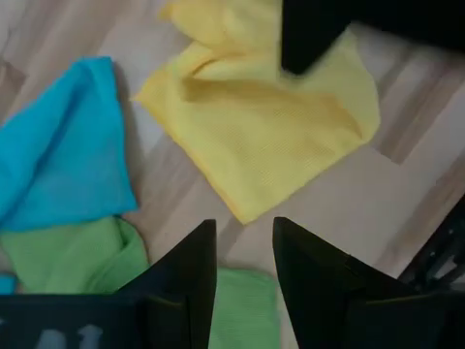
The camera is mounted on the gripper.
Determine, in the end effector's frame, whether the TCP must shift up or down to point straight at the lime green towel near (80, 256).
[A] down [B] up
A
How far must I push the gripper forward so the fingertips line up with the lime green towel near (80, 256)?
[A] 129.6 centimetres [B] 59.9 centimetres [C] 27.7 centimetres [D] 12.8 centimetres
D
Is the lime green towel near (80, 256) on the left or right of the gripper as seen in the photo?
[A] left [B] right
A
